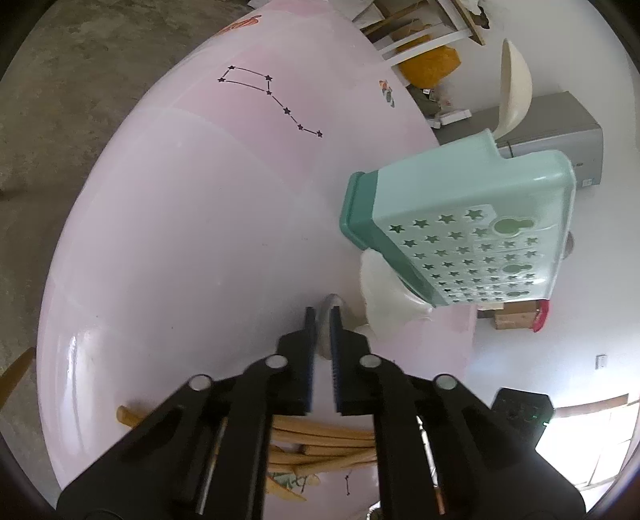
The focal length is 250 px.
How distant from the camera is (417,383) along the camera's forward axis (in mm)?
67

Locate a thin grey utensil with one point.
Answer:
(331, 300)

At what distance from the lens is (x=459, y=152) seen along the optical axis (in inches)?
4.52

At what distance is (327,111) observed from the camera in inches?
6.42

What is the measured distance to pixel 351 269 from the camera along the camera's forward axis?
0.159 m

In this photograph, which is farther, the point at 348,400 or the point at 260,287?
the point at 260,287

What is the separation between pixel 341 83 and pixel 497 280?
22.1 centimetres

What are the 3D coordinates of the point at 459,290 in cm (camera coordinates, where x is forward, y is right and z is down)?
(20.1, 12.7, 3.3)

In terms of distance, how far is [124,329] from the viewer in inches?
2.53

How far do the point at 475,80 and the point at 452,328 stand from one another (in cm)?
205.6

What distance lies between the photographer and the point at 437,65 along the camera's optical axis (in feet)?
3.515

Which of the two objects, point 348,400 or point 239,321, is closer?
point 348,400

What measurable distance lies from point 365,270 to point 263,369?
0.110 metres

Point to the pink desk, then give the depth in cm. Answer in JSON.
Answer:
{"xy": [179, 223], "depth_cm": 8.6}

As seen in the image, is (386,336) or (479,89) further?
(479,89)

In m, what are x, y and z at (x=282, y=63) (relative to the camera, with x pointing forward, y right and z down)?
(0.136, -0.028, -0.137)

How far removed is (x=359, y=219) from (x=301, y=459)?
14.9 centimetres

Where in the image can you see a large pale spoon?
(517, 89)

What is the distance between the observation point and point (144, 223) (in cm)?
7.5

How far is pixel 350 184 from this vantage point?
6.62 inches
